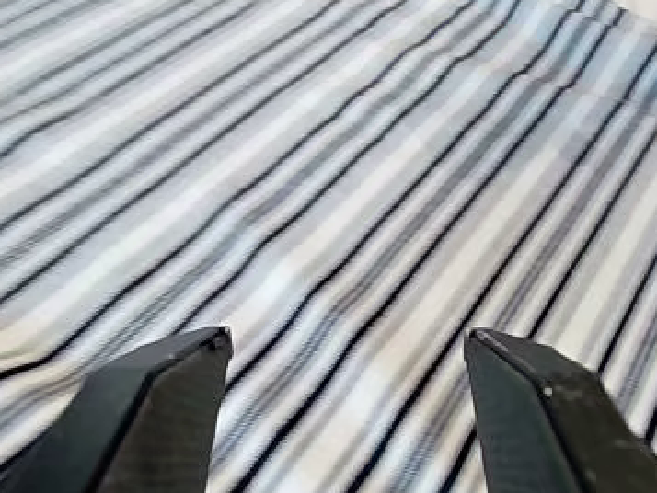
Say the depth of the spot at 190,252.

Approximately 7.9 inches

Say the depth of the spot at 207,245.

Approximately 8.0 inches

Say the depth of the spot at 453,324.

Approximately 7.5 inches

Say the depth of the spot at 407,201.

Approximately 8.8 inches

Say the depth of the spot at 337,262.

Approximately 7.9 inches

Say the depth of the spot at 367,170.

Approximately 9.2 inches

